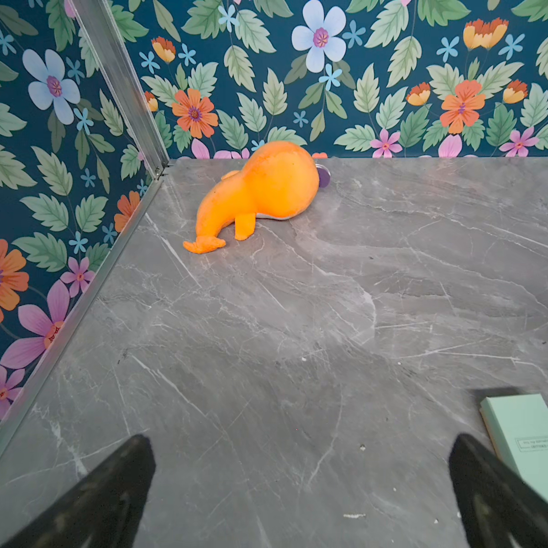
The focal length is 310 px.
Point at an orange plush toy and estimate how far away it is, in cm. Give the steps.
Location: (273, 189)
Opposite edges: (190, 251), (310, 156)
Apparent size = √((310 − 190)² + (251 − 156)²) = 153 px
True size ≈ 21.9 cm
Distance from the camera = focal length × true size ÷ apparent size = 310 × 21.9 ÷ 153 = 44.4 cm
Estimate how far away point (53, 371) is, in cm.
36.2
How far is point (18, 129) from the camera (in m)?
0.397
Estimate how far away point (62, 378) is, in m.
0.356
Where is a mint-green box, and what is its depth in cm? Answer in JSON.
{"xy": [532, 450], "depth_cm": 26.2}
